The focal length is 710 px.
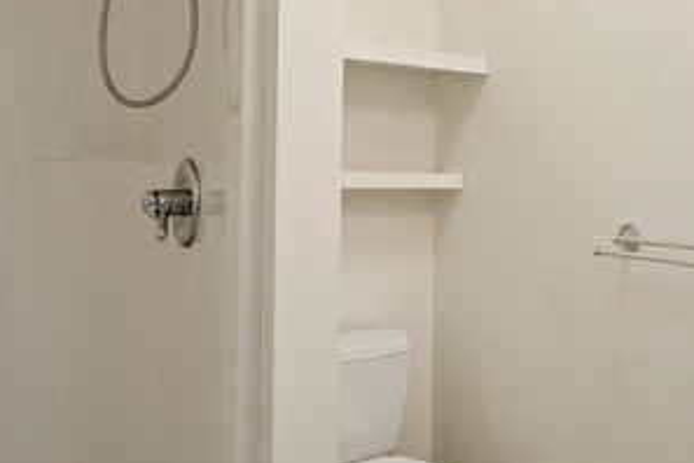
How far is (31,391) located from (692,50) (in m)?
1.82

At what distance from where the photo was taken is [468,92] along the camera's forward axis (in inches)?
87.1

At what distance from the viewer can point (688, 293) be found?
1496 millimetres

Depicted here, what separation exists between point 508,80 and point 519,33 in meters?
0.14

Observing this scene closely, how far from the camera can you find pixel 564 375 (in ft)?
6.13

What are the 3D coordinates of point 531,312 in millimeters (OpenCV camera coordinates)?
(529, 230, 1977)

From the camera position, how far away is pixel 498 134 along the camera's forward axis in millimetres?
2077

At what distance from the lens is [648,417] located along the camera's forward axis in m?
1.60

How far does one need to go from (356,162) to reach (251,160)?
1.11 metres

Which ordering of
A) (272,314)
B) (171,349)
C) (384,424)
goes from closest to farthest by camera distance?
(272,314) → (171,349) → (384,424)

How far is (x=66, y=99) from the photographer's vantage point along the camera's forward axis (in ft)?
6.63

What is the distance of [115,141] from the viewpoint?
207 cm

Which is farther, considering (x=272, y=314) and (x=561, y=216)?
(x=561, y=216)

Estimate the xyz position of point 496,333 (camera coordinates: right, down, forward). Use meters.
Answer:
(0.46, 0.31, 2.12)

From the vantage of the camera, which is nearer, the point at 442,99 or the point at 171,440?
the point at 171,440

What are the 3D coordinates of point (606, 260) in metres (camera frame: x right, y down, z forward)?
(0.66, 0.08, 1.72)

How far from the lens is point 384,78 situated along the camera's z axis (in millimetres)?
2273

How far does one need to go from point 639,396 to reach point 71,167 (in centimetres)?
156

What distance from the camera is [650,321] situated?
1594 mm

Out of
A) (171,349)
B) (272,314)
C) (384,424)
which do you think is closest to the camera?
(272,314)

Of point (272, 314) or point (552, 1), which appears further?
point (552, 1)

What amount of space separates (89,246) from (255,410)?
3.31 feet

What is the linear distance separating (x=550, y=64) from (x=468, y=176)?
0.49 metres
